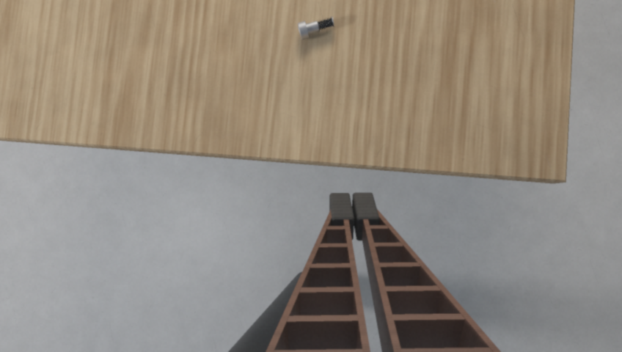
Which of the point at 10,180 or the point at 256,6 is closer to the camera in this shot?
the point at 256,6

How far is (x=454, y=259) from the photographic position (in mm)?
1195

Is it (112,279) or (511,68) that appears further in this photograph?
(112,279)

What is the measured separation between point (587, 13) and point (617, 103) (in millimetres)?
304

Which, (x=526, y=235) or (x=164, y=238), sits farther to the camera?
(x=164, y=238)

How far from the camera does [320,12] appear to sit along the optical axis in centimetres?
42.5

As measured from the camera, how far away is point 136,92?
1.470 ft

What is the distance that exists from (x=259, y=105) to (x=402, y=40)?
0.569 ft

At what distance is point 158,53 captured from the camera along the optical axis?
17.64 inches

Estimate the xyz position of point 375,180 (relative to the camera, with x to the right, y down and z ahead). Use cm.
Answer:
(21.6, 1.6, 124.5)

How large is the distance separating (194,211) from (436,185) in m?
0.832

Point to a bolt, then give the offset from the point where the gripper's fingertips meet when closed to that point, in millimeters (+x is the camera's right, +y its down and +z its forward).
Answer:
[313, 27], offset (-13, -174, 256)

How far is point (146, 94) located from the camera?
446 mm

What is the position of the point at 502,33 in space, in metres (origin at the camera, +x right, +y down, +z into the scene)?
(0.203, -0.151, 0.397)

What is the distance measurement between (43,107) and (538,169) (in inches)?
22.60

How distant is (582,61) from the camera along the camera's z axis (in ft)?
3.892

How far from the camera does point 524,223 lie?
1.175 m

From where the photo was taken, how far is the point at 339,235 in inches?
5.18
